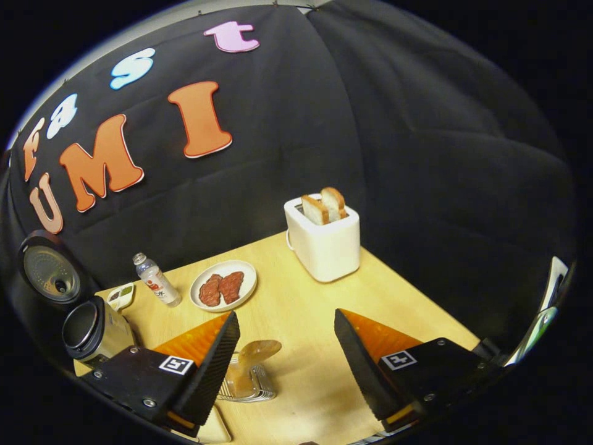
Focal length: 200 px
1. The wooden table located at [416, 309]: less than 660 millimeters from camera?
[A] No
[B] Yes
B
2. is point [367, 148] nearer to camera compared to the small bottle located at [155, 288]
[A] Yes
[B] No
B
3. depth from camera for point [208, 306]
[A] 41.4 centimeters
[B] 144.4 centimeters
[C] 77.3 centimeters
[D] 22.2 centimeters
A
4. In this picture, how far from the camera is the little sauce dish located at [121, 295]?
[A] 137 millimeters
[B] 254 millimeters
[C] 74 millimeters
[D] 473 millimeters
D
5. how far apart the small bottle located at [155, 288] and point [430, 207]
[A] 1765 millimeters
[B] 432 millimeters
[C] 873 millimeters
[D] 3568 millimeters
C
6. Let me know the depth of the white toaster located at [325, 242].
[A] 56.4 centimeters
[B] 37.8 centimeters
B
